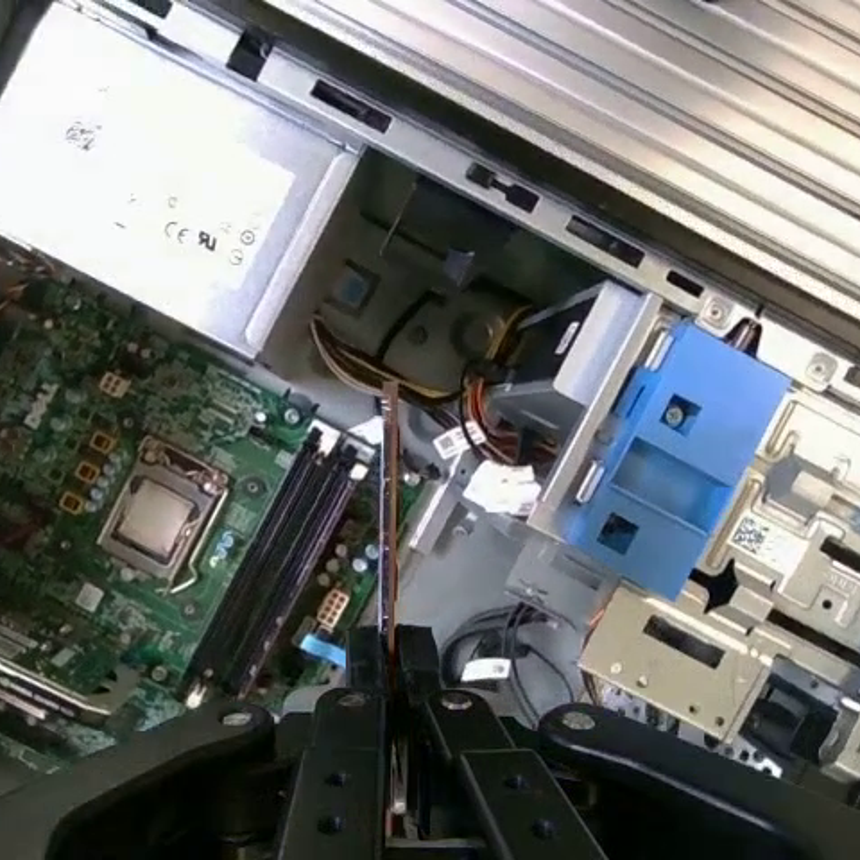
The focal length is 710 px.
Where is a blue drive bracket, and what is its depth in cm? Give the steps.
Location: (663, 459)
Edge pixels: (611, 571), (726, 344)
Size in pixels = √((726 - 611)² + (571 - 344)²) = 254 px
True size ≈ 8.2 cm
Depth = focal length × true size / size in pixels = 710 × 8.2 / 254 = 22.9 cm
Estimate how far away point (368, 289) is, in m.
0.388
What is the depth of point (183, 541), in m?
0.377
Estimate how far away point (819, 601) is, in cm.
23.9
